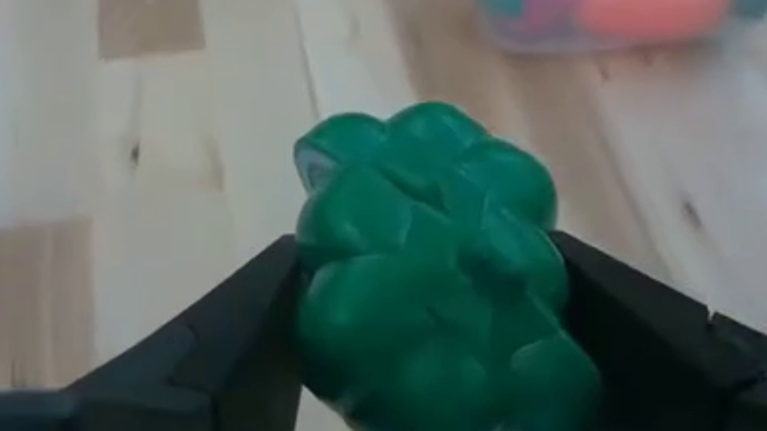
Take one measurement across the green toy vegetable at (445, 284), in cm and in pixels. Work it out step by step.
Real size ≈ 3.6 cm
Edges: (300, 311), (562, 263)
Size in pixels = √((562 − 300)² + (311 − 263)²) = 266 px
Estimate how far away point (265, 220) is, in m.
0.251
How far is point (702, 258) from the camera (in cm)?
26.2
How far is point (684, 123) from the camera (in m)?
0.296
